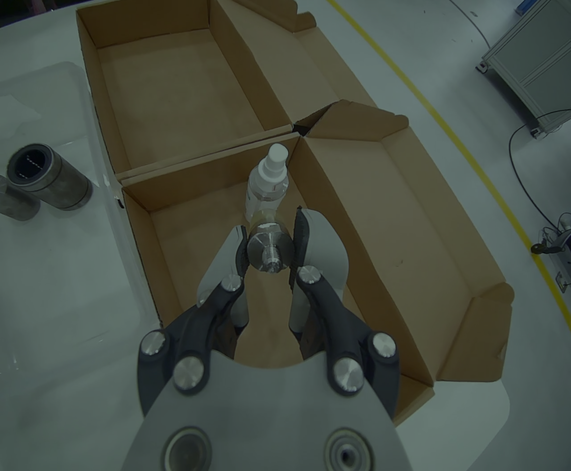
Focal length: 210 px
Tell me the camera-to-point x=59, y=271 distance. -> 237 millimetres
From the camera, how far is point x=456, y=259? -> 345 millimetres
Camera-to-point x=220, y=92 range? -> 348 millimetres
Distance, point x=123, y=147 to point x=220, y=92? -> 174 millimetres
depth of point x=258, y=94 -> 321 millimetres
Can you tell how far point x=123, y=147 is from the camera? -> 288 millimetres
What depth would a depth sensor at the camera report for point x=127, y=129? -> 300 millimetres
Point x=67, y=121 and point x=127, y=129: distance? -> 70 millimetres
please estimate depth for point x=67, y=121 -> 259 millimetres
